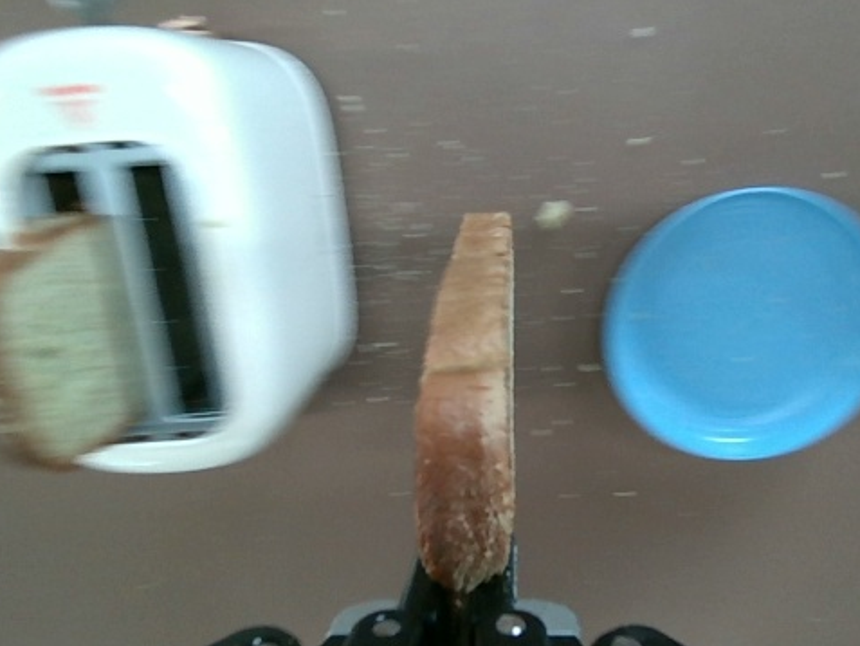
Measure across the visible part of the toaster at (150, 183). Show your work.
True size ≈ 21.5 cm
Opposite edges: (125, 27), (196, 467)
Size in the image = √((196 − 125)² + (467 − 27)²) = 446 px
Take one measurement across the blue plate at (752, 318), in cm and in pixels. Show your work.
True size ≈ 19.7 cm
Opposite edges: (752, 188), (752, 457)
Size in the image = 457 − 188 = 269 px
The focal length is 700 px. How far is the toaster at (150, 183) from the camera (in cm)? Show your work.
Distance = focal length × true size ÷ size in the image = 700 × 21.5 ÷ 446 = 33.7 cm
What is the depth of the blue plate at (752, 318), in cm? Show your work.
Distance = focal length × true size ÷ size in the image = 700 × 19.7 ÷ 269 = 51.3 cm
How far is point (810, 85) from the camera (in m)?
0.463
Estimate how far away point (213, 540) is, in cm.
56.1
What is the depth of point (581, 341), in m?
0.513
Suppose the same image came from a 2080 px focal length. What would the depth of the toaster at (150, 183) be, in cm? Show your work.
Distance = focal length × true size ÷ size in the image = 2080 × 21.5 ÷ 446 = 100.3 cm
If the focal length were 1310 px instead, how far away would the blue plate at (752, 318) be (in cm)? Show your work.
Distance = focal length × true size ÷ size in the image = 1310 × 19.7 ÷ 269 = 95.9 cm
